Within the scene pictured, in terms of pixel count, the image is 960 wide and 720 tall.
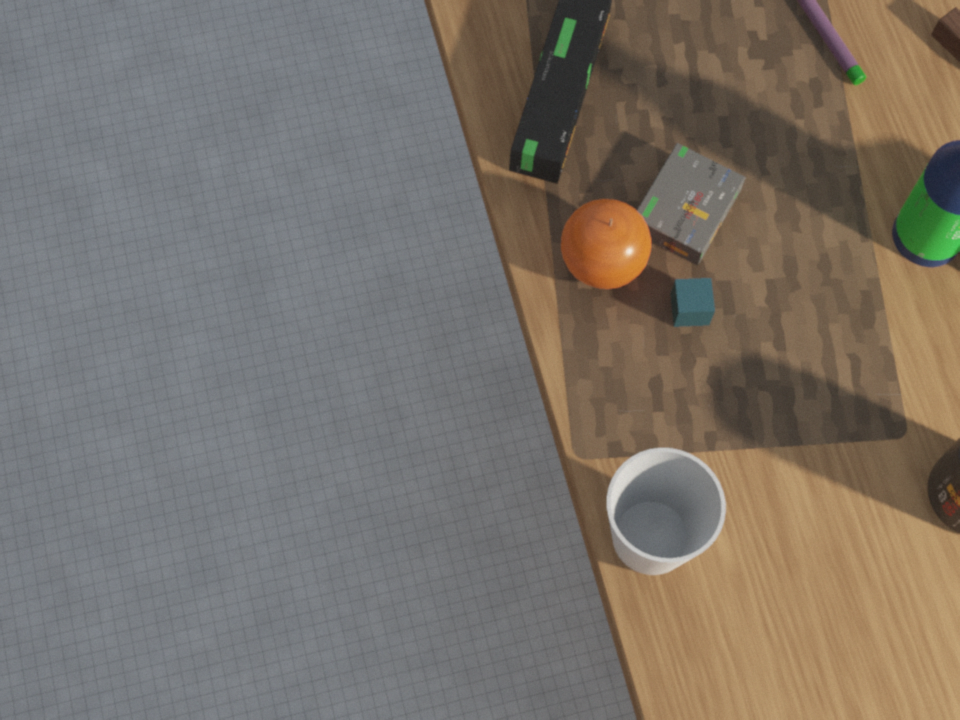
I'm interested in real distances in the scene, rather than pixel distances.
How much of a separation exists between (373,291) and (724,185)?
776 millimetres

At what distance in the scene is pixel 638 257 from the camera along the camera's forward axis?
1.33 meters

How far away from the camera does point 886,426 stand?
133.9 centimetres

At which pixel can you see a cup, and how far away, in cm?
[663,509], 130.3 cm

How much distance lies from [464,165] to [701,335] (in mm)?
850

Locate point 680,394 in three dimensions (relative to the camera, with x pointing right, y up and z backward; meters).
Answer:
(0.170, -0.029, -1.345)

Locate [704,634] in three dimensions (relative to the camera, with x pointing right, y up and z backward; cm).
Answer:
(18.0, -22.0, -126.9)

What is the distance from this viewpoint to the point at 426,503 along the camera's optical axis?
1974mm

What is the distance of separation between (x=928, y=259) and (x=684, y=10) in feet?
1.08

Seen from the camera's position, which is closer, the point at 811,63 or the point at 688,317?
the point at 688,317

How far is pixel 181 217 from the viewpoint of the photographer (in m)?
2.11

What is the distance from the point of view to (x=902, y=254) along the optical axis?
1398mm

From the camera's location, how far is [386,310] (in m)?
2.07

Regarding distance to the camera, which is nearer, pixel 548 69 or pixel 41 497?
pixel 548 69

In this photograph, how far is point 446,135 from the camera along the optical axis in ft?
7.12

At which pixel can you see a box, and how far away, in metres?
[559,89], 1.407 metres

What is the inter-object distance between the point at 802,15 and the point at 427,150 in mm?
768

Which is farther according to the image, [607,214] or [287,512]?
[287,512]

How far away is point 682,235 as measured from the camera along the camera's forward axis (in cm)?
137.2
